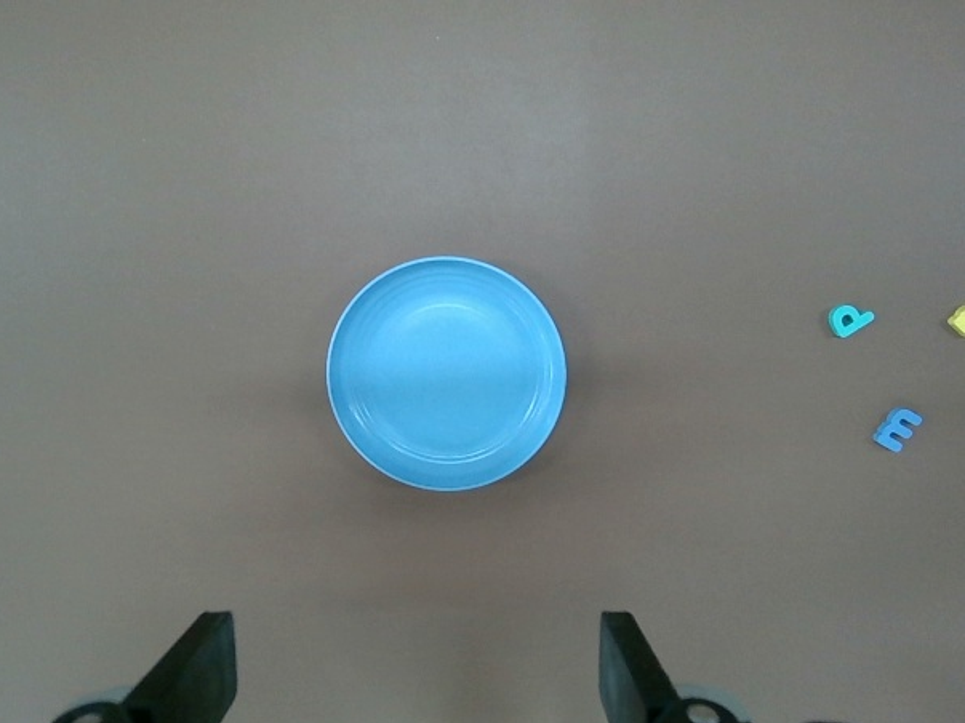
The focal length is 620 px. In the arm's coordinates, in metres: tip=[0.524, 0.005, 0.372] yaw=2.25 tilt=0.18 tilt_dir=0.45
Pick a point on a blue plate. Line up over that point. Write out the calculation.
Blue plate: pixel (447, 363)
Spot straight below the gripper: (462, 351)
Error right in the picture ≈ -0.014 m
Error up in the picture ≈ -0.011 m
Picture right, in the arm's axes = (cos(yaw), sin(yaw)) = (cos(2.25), sin(2.25)) = (-0.628, 0.778)
Picture up, in the arm's axes = (-sin(yaw), cos(yaw)) = (-0.778, -0.628)
Move = error right · picture right + error up · picture up = -0.014 · (-0.628, 0.778) + (-0.011) · (-0.778, -0.628) = (0.017, -0.004) m
Goal = tip + move = (0.524, 0.005) + (0.017, -0.004) = (0.541, 0.001) m
Length of the move = √(0.017² + (-0.004)²) = 0.017 m
Lined up already (within 0.02 m)? 0.017 < 0.02, so yes
